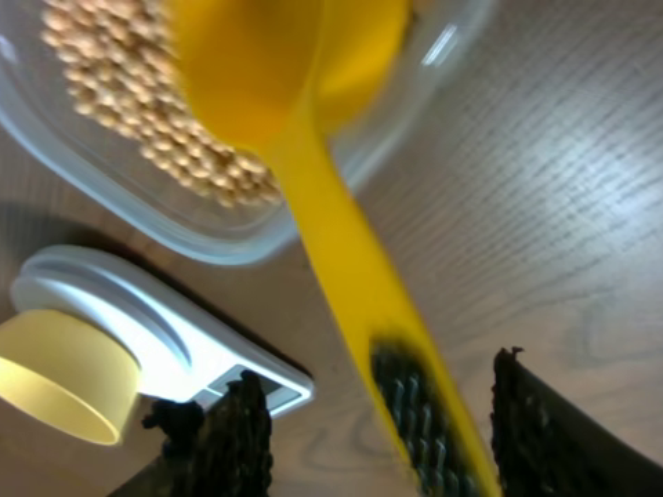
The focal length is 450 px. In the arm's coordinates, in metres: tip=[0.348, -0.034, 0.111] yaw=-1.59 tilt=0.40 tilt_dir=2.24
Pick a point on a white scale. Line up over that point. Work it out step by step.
White scale: pixel (192, 354)
Going straight down, the gripper lands at: (460, 150)
Gap right in the picture ≈ -0.168 m
Gap up in the picture ≈ -0.182 m
Picture right, in the arm's axes = (cos(yaw), sin(yaw)) = (cos(-1.59), sin(-1.59)) = (-0.019, -1.000)
Picture up, in the arm's axes = (-sin(yaw), cos(yaw)) = (1.000, -0.019)
Move = gap right × picture right + gap up × picture up = -0.168 × (-0.019, -1.000) + (-0.182) × (1.000, -0.019) = (-0.179, 0.171) m
New position = tip + move = (0.348, -0.034) + (-0.179, 0.171) = (0.169, 0.137) m
Distance to move = √((-0.179)² + 0.171²) = 0.248 m
Lined up before the move (within 0.02 m)? 0.248 ≥ 0.02, so no
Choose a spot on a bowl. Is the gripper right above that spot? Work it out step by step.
Bowl: pixel (11, 66)
Going straight down, the gripper lands at: (460, 150)
Gap right in the picture ≈ -0.136 m
Gap up in the picture ≈ 0.042 m
Picture right, in the arm's axes = (cos(yaw), sin(yaw)) = (cos(-1.59), sin(-1.59)) = (-0.019, -1.000)
Picture up, in the arm's axes = (-sin(yaw), cos(yaw)) = (1.000, -0.019)
Move = gap right × picture right + gap up × picture up = -0.136 × (-0.019, -1.000) + 0.042 × (1.000, -0.019) = (0.045, 0.135) m
New position = tip + move = (0.348, -0.034) + (0.045, 0.135) = (0.393, 0.101) m
Distance to move = √(0.045² + 0.135²) = 0.142 m
Lined up (within 0.02 m)? 0.142 ≥ 0.02, so no
